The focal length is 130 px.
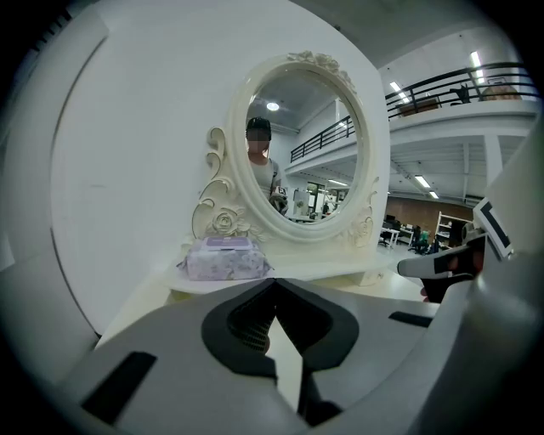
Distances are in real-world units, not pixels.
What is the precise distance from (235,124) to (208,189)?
17.3 centimetres

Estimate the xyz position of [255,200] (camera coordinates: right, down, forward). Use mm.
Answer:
(-43, -42, 313)

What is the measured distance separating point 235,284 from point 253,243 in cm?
9.3

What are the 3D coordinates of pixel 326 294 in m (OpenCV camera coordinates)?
(0.036, 0.052, 0.075)

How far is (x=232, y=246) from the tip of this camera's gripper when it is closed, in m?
0.15

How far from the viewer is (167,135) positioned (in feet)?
0.79

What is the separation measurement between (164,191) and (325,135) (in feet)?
17.36

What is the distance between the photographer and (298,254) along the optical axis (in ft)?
1.29

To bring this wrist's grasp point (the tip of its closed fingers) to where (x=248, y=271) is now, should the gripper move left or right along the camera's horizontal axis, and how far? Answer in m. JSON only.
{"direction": "left", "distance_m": 0.055}

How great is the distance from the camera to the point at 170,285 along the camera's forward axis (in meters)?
0.18

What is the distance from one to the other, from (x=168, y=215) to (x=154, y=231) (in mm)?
69

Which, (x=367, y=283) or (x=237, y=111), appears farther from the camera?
(x=367, y=283)

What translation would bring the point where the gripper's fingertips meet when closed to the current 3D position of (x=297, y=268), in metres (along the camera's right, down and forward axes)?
(0.054, 0.080, 0.204)

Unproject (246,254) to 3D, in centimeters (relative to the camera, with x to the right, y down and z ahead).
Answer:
(-4.9, 7.0, 23.3)

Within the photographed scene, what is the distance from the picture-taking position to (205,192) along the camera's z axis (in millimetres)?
288

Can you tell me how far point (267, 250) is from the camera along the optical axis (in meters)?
0.36

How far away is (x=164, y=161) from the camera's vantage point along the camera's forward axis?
0.25m

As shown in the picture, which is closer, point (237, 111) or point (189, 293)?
point (189, 293)

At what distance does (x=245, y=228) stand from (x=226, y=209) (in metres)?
0.07

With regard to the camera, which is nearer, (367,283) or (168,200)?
(168,200)

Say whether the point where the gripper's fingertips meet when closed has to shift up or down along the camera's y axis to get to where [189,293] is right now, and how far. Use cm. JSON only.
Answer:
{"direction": "down", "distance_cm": 8.5}

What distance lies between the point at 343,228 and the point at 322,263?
15.4cm

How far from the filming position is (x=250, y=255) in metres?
0.23

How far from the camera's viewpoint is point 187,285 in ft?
0.63

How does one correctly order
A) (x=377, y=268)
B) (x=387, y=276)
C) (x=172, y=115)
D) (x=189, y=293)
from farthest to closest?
(x=387, y=276)
(x=377, y=268)
(x=172, y=115)
(x=189, y=293)

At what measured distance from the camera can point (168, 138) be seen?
24.2cm

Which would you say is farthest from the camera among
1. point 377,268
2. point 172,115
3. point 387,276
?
point 387,276
